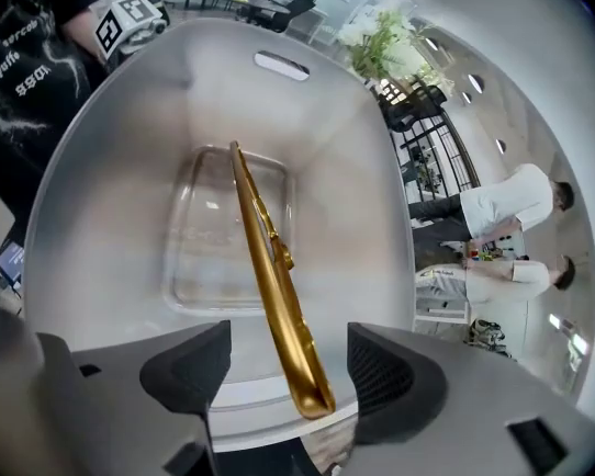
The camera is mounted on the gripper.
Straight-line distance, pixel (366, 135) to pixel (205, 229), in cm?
29.4

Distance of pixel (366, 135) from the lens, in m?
0.207

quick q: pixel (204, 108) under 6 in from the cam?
Nope

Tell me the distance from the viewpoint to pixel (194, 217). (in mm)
257

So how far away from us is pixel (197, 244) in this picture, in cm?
25.3

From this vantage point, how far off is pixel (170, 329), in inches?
8.3

